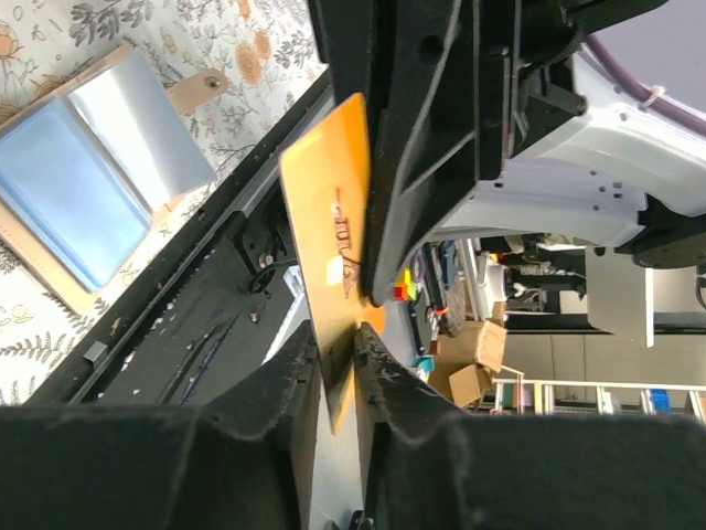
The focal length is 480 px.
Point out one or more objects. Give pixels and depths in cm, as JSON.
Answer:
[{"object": "card", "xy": [330, 222], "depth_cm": 12.3}]

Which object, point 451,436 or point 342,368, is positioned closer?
point 451,436

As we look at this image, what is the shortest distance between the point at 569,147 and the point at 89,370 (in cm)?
34.1

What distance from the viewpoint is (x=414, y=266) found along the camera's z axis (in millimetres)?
857

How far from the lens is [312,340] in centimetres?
12.2

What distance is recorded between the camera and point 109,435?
0.105ft

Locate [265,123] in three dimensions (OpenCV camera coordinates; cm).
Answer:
(-8.9, -14.4, 48.2)

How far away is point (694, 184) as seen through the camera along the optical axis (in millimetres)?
348

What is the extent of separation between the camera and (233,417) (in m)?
0.07

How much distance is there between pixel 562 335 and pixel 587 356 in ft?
1.15

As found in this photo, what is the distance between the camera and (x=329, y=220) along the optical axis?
0.12 m

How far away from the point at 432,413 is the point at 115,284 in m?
0.28

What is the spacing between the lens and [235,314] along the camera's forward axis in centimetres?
41.4

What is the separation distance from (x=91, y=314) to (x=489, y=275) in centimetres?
131.6

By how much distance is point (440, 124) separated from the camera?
178 mm

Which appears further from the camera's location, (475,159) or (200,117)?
(200,117)

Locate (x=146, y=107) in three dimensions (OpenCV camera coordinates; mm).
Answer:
(-143, -109, 325)

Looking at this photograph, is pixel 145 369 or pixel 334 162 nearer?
pixel 334 162
